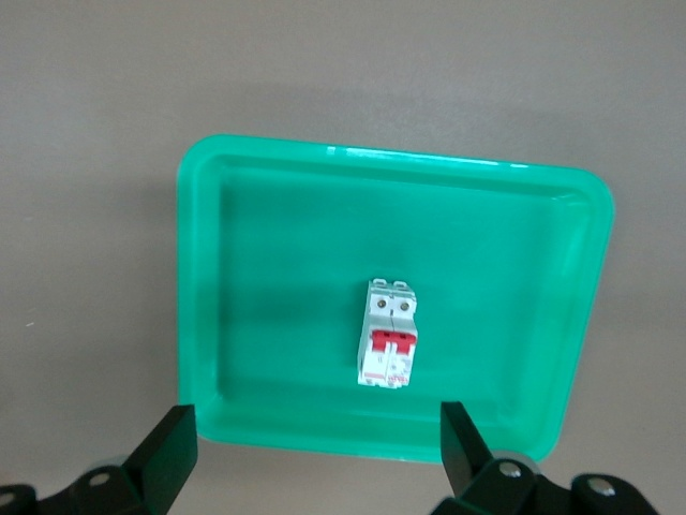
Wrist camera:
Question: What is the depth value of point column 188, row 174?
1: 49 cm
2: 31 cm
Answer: 2

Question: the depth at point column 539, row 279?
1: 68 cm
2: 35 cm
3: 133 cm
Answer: 2

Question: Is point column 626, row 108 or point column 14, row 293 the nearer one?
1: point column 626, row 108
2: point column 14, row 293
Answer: 1

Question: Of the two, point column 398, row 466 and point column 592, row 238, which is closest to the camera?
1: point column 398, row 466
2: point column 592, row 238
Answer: 2

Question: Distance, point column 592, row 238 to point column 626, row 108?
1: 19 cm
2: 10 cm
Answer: 2

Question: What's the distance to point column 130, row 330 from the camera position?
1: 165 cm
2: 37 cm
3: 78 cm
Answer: 2

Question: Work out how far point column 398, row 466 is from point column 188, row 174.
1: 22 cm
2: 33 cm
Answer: 2

